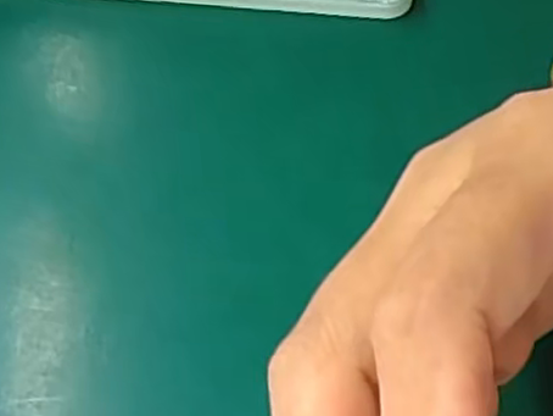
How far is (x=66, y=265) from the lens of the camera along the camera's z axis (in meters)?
0.334

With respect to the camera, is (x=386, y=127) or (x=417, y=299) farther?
(x=386, y=127)

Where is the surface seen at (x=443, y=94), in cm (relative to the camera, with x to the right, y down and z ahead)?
(6.2, -4.2, 29.8)

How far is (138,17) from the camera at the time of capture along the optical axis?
0.285m

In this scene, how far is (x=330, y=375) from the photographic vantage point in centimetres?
12.4

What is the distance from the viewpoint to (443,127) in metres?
0.307

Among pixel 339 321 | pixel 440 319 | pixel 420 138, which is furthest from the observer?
pixel 420 138

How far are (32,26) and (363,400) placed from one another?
217mm

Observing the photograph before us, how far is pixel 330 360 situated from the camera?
0.126 m

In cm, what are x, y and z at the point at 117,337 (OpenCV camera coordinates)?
(-6.4, 5.2, 33.6)

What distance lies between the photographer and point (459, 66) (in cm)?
29.0

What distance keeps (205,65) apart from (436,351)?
205mm

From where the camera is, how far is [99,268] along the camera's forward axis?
0.334m

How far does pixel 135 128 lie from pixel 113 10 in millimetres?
47

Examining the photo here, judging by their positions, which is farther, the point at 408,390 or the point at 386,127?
the point at 386,127

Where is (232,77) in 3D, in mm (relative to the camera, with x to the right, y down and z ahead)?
(-16, -47, 297)

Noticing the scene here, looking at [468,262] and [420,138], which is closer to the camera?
[468,262]

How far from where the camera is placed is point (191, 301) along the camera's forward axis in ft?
1.102

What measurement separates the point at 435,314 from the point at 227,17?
0.193 m

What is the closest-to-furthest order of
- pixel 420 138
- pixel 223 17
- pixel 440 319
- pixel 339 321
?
1. pixel 440 319
2. pixel 339 321
3. pixel 223 17
4. pixel 420 138

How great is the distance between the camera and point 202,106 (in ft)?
1.003

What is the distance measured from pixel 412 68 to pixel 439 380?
0.199 meters

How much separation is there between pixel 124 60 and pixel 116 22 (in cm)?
1.5
